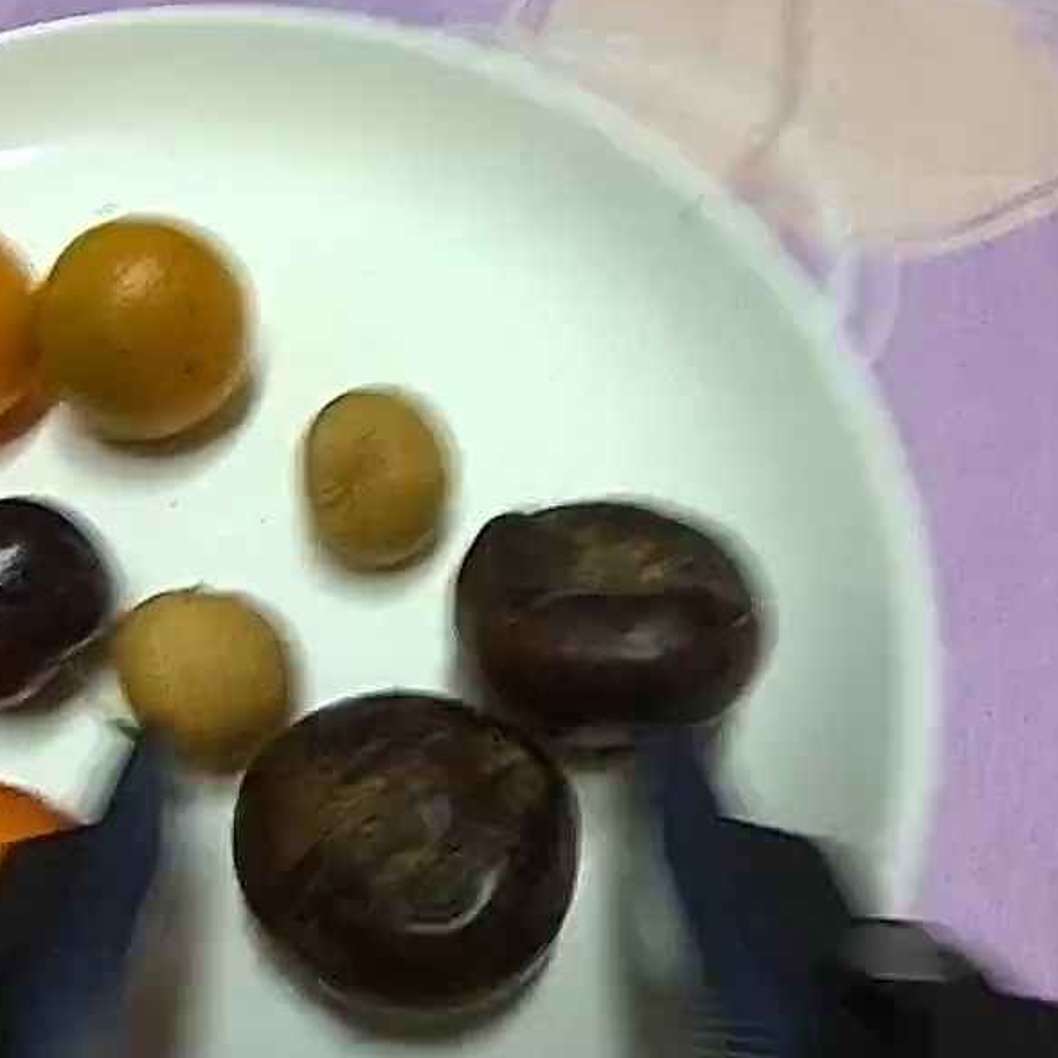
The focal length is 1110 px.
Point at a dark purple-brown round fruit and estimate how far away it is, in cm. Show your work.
Position in the image: (598, 616)
Endpoints: (462, 641), (755, 597)
Size in the image = √((755 - 462)² + (641 - 597)²) = 296 px
Physical size ≈ 3.7 cm
Depth = focal length × physical size / size in the image = 1110 × 3.7 / 296 = 13.9 cm
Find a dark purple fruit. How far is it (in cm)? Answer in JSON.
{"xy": [8, 582], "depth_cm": 14.5}
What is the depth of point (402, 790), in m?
0.125
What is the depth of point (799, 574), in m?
0.150
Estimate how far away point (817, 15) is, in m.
0.276
